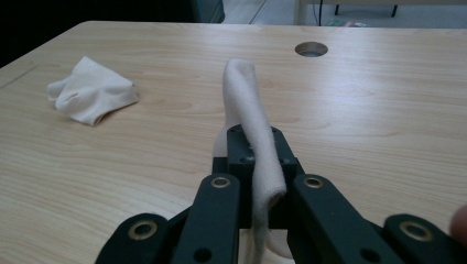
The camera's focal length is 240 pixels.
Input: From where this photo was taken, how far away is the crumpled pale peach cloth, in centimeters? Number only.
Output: 30.8
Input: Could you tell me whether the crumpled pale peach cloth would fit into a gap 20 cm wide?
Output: yes
